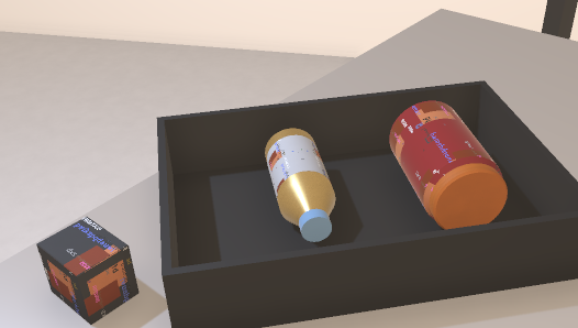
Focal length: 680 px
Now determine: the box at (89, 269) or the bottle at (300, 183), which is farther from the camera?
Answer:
The bottle is the more distant one.
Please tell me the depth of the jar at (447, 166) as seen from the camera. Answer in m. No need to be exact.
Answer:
Depth: 0.64 m.
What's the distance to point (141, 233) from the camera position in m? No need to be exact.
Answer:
About 0.70 m.
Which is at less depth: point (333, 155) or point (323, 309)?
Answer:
Point (323, 309) is closer to the camera.
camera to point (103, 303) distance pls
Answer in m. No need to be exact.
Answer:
Around 0.59 m.
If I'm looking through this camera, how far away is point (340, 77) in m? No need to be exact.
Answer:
I'd say 0.98 m.
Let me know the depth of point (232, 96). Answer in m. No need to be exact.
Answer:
It's about 2.70 m away.
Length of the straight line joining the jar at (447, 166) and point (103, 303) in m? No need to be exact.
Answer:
Looks like 0.34 m.
